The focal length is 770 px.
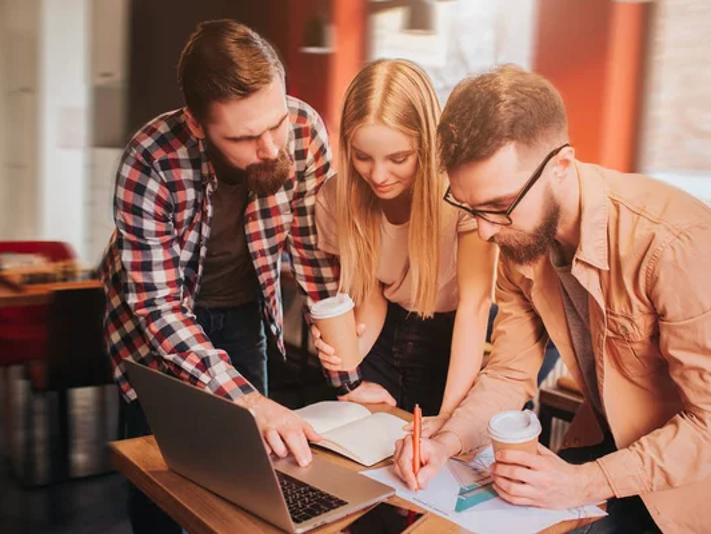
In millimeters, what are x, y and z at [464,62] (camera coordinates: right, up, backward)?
(637, 1192, -4471)

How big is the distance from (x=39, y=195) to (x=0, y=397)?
8.05 feet

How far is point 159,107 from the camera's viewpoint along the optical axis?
5.48m

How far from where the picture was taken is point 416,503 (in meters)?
1.28

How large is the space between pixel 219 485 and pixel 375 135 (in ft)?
2.81

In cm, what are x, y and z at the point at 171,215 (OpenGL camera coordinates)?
(-47, 13, -195)

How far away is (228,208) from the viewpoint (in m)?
2.13

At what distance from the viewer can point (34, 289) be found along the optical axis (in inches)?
128

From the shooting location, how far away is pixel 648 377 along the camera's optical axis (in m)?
1.51

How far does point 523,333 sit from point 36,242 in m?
3.18

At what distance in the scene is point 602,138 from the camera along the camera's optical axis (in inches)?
134

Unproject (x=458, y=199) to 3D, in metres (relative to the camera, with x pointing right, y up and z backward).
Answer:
(0.20, 0.13, -1.49)

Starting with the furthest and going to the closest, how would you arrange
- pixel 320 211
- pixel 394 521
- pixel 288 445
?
pixel 320 211, pixel 288 445, pixel 394 521

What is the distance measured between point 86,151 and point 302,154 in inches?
194

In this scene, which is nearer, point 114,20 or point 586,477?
point 586,477

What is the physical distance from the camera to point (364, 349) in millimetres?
2051

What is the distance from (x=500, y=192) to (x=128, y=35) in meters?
5.23

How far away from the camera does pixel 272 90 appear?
182 cm

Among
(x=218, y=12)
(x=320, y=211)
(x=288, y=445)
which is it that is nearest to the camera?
(x=288, y=445)

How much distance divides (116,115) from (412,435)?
536cm

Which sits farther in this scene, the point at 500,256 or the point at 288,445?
the point at 500,256

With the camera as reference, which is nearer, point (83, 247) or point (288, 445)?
point (288, 445)

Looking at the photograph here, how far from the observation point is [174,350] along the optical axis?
178cm
